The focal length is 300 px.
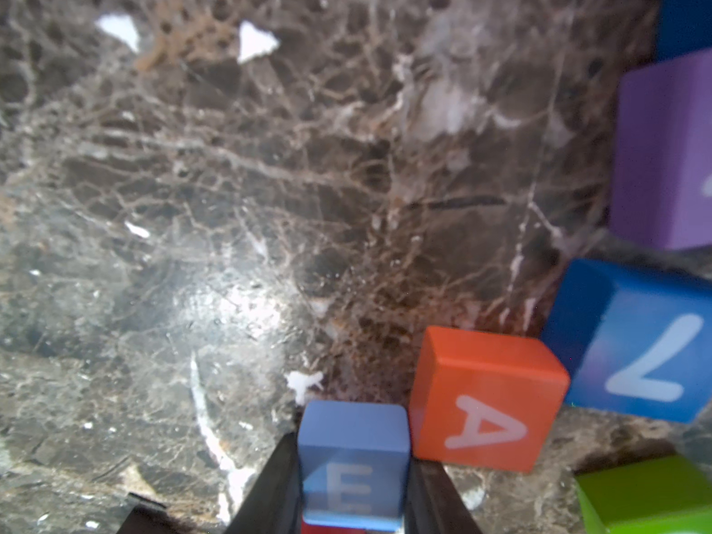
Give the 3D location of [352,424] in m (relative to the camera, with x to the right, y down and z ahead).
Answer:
(-0.001, 0.041, 0.084)

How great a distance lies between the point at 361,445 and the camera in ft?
0.257

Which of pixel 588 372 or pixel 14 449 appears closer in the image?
pixel 588 372

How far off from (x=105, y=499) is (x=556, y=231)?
6.95 inches

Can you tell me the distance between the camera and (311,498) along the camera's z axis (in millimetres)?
83

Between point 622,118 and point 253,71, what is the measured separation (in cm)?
7.6

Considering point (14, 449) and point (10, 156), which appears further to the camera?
point (14, 449)

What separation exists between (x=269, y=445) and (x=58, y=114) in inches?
4.02

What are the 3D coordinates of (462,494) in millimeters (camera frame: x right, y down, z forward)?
(36, 73, 104)

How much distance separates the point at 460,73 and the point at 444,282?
1.71 inches

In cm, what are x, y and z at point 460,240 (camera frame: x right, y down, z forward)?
(2.5, -0.6, 7.5)

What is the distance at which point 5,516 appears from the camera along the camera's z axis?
0.399 feet

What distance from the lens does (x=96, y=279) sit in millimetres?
83

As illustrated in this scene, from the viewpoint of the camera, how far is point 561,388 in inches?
2.66

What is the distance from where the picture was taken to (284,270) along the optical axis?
0.080 m

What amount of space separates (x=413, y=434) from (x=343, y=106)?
7.8 cm

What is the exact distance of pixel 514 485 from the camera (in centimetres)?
10.1

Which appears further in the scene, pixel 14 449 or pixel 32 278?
pixel 14 449

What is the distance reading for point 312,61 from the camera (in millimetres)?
64

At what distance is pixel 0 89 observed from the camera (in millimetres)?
68

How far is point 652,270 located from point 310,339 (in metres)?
0.085
